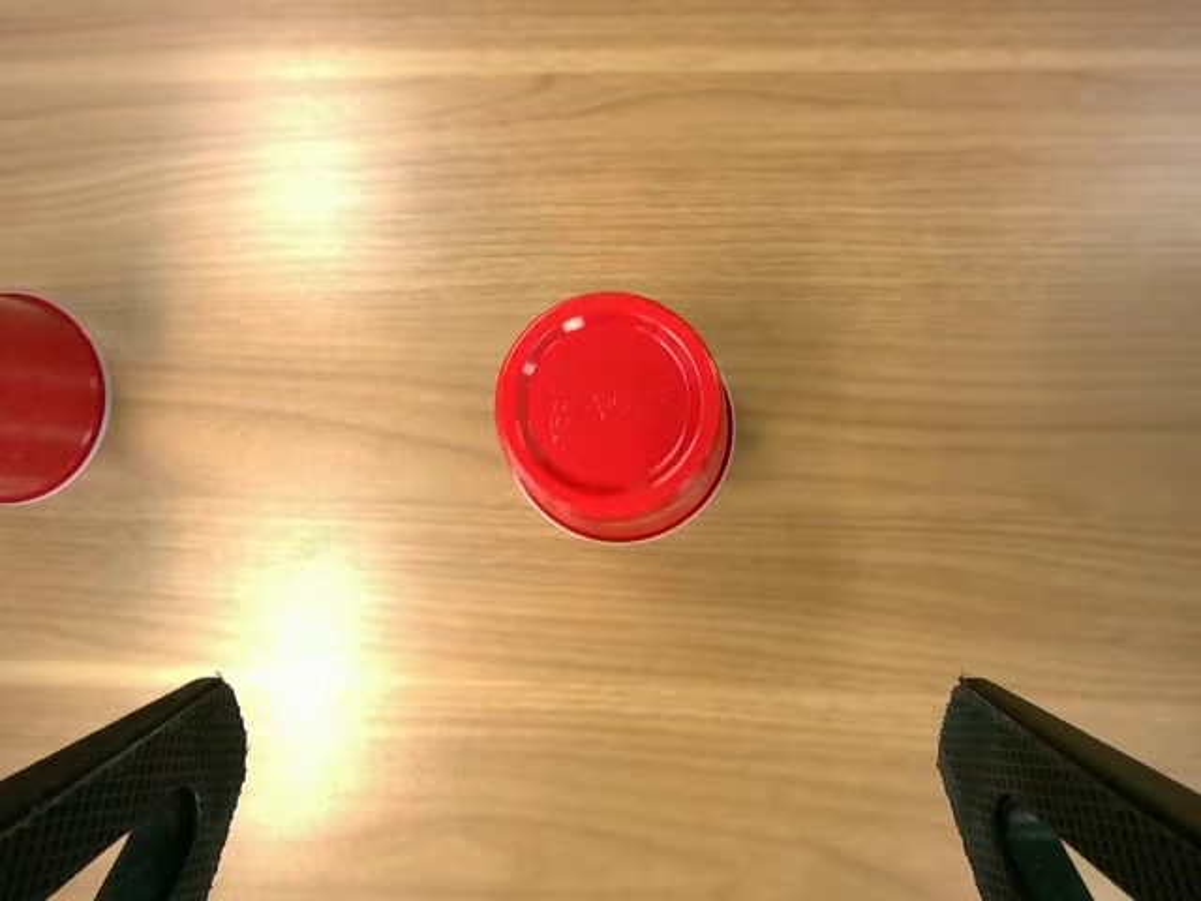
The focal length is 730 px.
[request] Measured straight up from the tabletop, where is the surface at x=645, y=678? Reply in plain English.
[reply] It's 0.0 inches up.
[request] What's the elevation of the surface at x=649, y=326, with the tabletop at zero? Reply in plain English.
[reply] It's 4.5 inches up.
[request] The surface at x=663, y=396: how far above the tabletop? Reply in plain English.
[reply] It's 4.5 inches up.
